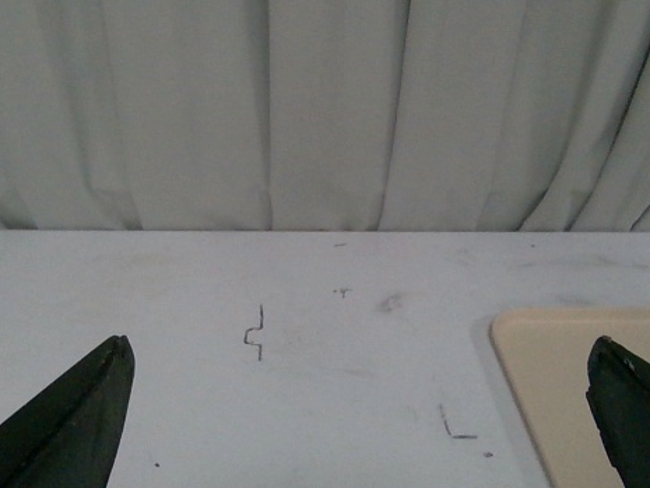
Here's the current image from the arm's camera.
Of the spot at [270, 402] and the spot at [358, 83], the one in front from the camera's view is the spot at [270, 402].
Between the spot at [157, 157] and the spot at [397, 393], the one lying at greater depth is the spot at [157, 157].
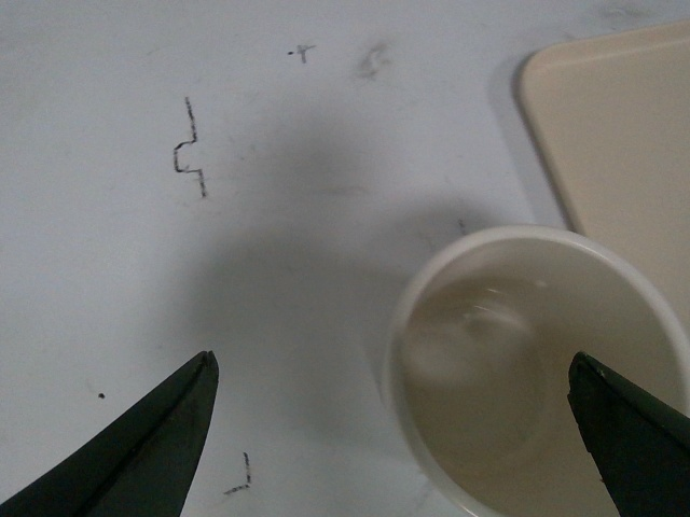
Of the spot at [561, 79] and the spot at [371, 395], the one in front from the camera's view is the spot at [371, 395].
Between the spot at [175, 485] and the spot at [57, 380], the one lying at greater depth is the spot at [57, 380].
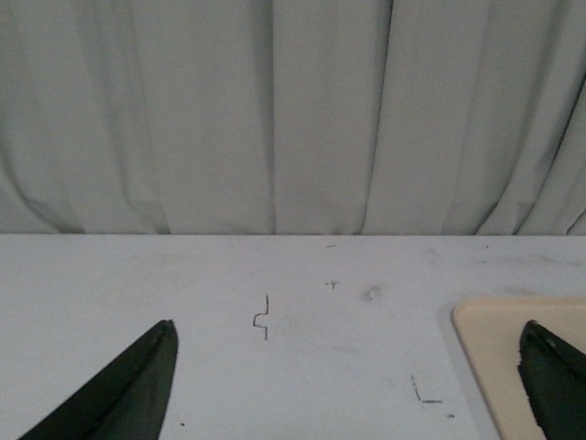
Of the spot at [456, 195] and the spot at [303, 398], the one in front from the camera's view is the spot at [303, 398].
Between the spot at [545, 199] and the spot at [492, 332], the one lying at greater depth is the spot at [545, 199].
